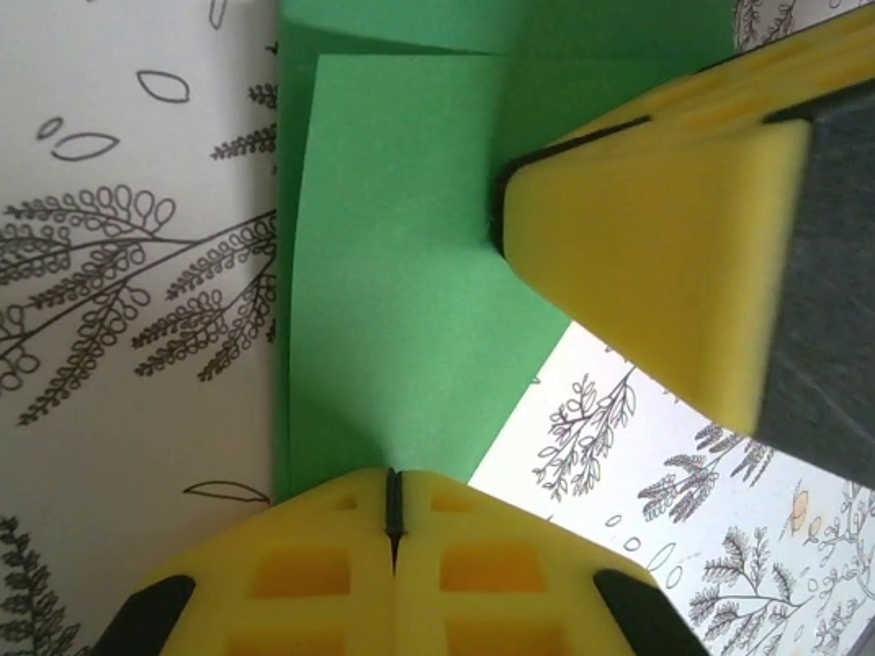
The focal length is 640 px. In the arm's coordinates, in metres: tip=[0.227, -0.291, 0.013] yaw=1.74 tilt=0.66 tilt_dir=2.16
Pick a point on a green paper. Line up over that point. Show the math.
Green paper: at (419, 341)
Where the gripper would land: (384, 496)
Offset right in the picture ~ 0.005 m
Offset up in the picture ~ 0.023 m
Picture right, in the arm's axes = (cos(yaw), sin(yaw)) = (cos(1.74), sin(1.74)) = (-0.168, 0.986)
Picture up, in the arm's axes = (-sin(yaw), cos(yaw)) = (-0.986, -0.168)
Move = offset right * picture right + offset up * picture up = 0.005 * (-0.168, 0.986) + 0.023 * (-0.986, -0.168) = (-0.024, 0.001) m
New position = tip + move = (0.227, -0.291) + (-0.024, 0.001) = (0.203, -0.290) m
Distance to move = sqrt((-0.024)**2 + 0.001**2) = 0.024 m
Lined up before the move (within 0.02 m)? 0.024 >= 0.02, so no
